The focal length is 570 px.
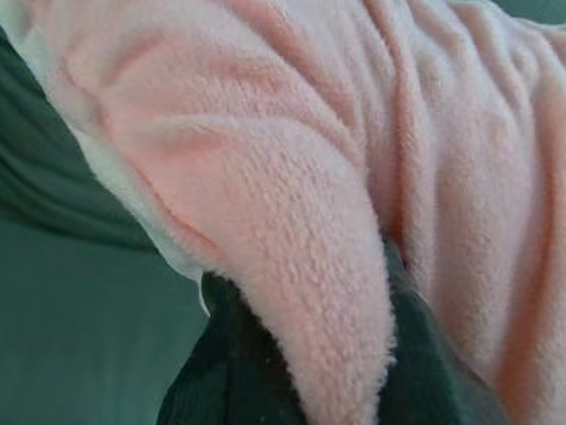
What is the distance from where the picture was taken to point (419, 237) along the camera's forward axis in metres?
0.096

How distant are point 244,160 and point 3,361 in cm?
51.9

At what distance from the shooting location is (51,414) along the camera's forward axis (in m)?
0.490

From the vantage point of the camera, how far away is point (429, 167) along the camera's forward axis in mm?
105

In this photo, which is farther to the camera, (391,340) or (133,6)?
(133,6)

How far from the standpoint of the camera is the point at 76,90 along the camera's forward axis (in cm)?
10.4

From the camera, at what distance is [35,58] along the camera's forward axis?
4.74 inches

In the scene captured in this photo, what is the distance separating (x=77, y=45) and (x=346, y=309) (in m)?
0.077

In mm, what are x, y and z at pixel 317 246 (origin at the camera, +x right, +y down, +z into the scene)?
(4, 4, 64)

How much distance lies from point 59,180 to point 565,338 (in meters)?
0.637

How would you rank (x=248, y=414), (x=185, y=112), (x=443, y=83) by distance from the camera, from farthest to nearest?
1. (x=443, y=83)
2. (x=185, y=112)
3. (x=248, y=414)

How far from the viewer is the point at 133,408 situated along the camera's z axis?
1.690 ft

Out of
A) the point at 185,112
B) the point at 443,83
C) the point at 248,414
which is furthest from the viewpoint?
the point at 443,83

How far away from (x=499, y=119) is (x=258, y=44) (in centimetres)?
5.7

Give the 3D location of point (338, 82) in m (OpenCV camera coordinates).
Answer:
(0.009, -0.022, 0.098)

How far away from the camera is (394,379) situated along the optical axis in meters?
0.060

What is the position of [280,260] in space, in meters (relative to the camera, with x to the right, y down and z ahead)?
(0.000, 0.005, 0.063)

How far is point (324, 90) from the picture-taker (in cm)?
9.5

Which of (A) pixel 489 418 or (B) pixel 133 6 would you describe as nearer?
(A) pixel 489 418

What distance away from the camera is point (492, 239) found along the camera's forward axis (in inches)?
3.95

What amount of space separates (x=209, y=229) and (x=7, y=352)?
522 mm

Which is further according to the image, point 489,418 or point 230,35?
point 230,35

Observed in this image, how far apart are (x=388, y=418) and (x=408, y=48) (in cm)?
8.5
